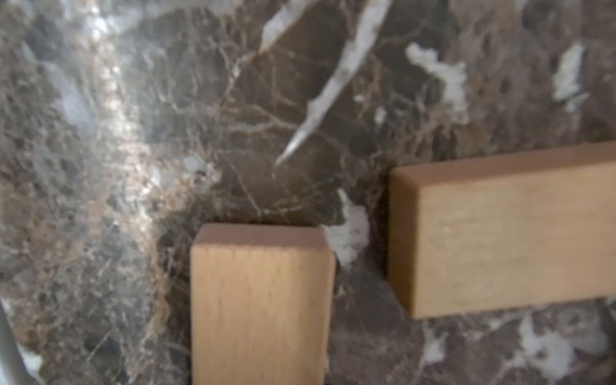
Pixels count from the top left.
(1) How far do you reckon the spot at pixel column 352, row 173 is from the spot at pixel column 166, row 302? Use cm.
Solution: 5.6cm
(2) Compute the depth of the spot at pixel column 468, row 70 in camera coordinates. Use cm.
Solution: 8.3cm
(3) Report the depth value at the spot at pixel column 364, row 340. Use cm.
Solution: 10.1cm
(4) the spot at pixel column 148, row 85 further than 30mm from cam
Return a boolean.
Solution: true
